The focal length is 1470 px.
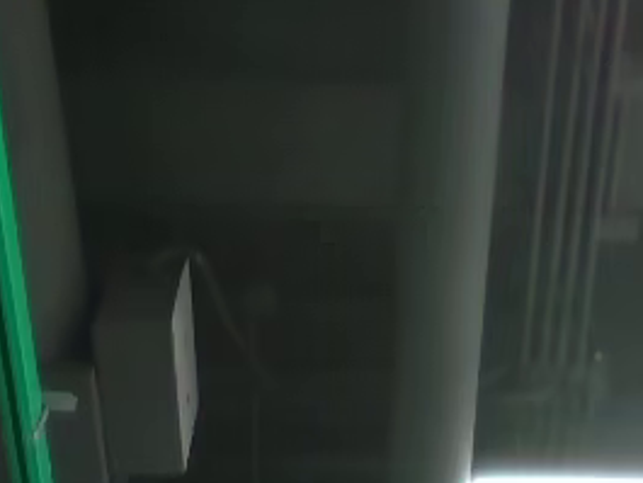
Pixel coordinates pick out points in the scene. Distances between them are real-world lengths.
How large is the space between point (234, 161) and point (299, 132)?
4.83 inches

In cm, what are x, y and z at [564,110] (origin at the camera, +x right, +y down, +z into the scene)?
(39.5, -21.2, 246.3)

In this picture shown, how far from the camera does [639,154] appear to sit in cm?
250.6

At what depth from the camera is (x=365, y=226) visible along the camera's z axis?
8.418 feet

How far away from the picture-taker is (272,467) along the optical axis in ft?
9.34

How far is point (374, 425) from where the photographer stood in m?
2.79

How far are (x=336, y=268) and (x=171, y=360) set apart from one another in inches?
13.22

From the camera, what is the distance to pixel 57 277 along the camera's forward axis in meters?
2.46

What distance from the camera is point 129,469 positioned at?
2668 mm

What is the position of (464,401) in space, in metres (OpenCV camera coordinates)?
(0.261, 0.292, 2.688)

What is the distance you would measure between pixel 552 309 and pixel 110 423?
0.82 m

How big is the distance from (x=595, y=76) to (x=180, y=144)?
2.243 feet

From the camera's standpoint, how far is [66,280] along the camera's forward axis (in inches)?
98.34

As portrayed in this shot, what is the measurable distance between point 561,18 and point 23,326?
0.98 metres

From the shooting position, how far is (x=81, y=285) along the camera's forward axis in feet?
8.37

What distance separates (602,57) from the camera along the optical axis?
2.42 m

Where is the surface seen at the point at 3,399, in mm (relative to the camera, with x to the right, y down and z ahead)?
(-512, 254, 2355)

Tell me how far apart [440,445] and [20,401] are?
0.80 metres
